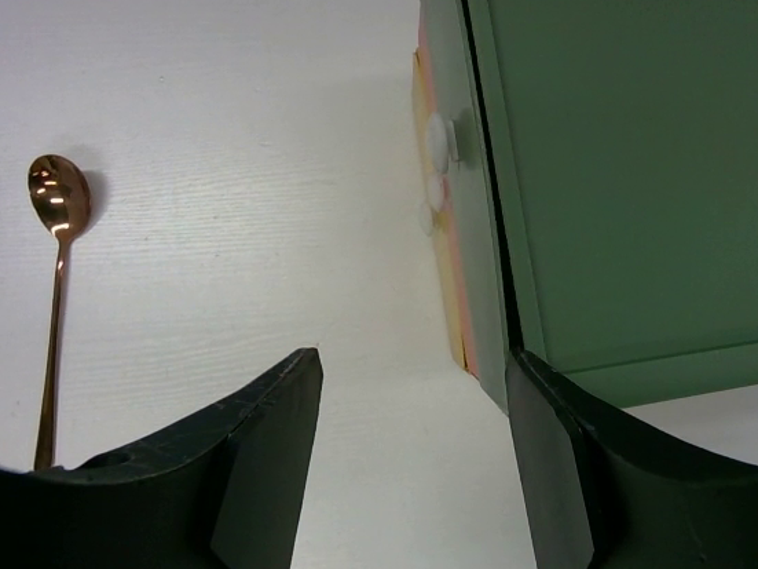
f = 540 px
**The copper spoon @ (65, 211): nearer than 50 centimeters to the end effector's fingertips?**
Yep.

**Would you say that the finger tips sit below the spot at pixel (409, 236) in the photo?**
Yep.

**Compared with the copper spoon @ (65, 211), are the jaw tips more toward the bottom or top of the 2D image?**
Bottom.

